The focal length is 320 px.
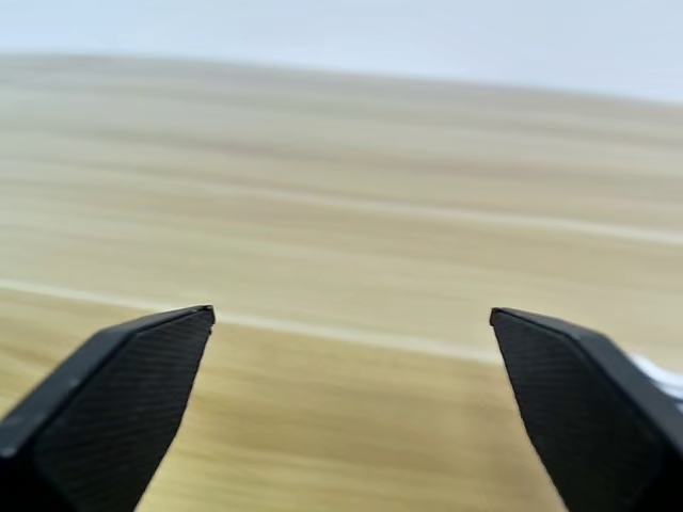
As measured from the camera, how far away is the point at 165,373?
75 millimetres

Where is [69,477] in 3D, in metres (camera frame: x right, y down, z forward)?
(-0.040, 0.029, 0.047)

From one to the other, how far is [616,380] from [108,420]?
8.8 centimetres

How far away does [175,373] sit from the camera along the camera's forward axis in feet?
0.259

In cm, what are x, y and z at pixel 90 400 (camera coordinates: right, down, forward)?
(-4.1, 2.0, 5.2)

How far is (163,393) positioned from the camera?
0.242 ft

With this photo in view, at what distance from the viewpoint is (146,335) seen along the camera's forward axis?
0.221ft

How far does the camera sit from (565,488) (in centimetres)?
6.4

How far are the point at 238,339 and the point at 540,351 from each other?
120mm

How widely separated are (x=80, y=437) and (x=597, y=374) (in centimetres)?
8.7

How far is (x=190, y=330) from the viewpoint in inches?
3.40

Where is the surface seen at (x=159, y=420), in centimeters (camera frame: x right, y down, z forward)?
(-4.1, 3.2, 7.2)

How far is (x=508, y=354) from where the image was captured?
8.7 cm

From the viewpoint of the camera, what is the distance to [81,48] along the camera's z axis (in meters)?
0.486

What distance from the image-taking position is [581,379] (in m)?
0.061
